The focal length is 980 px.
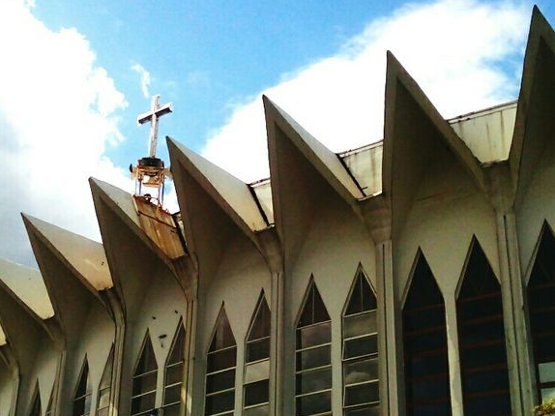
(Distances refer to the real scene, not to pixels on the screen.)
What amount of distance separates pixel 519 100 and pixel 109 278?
14536 mm

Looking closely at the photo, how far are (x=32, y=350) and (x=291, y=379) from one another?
13062 mm

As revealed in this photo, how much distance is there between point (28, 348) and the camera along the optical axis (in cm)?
3357

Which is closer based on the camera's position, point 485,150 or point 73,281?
point 485,150

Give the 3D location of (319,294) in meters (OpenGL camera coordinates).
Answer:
(1.08, -2.23, -25.04)

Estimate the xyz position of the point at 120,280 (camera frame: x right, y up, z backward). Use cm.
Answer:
(-467, -215, -2890)

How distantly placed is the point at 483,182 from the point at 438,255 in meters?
2.10

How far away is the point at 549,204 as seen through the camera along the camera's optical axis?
23.0 metres

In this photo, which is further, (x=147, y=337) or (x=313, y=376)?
(x=147, y=337)

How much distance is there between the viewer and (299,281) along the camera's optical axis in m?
25.5

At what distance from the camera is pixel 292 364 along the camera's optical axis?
24345mm

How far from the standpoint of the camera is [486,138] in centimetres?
2463

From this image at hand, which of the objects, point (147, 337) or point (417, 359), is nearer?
point (417, 359)

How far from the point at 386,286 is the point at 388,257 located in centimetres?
78

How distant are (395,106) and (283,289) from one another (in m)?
5.49

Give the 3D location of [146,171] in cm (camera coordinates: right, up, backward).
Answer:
(-407, 111, -3047)

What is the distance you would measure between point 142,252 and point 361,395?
950 centimetres

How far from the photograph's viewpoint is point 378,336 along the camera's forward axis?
2317 cm

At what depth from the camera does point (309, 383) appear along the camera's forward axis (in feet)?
79.0

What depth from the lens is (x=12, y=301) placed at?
33.4 metres

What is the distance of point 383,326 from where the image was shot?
75.5ft
